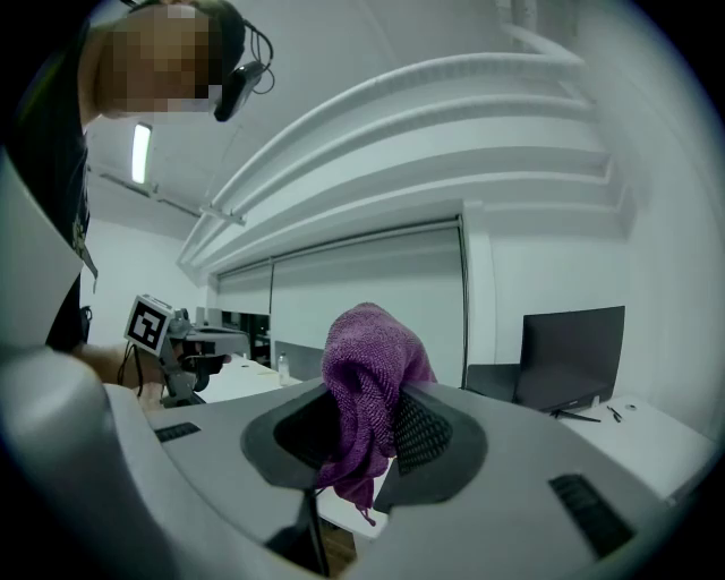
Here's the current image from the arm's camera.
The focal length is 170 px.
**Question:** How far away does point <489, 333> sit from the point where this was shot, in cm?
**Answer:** 64 cm.

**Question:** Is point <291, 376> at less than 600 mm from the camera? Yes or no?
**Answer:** No.

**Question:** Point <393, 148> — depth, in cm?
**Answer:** 83 cm.

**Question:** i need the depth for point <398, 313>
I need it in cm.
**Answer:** 105 cm.

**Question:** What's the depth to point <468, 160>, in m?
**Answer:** 0.70 m.

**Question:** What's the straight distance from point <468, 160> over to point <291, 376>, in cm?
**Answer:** 169 cm.

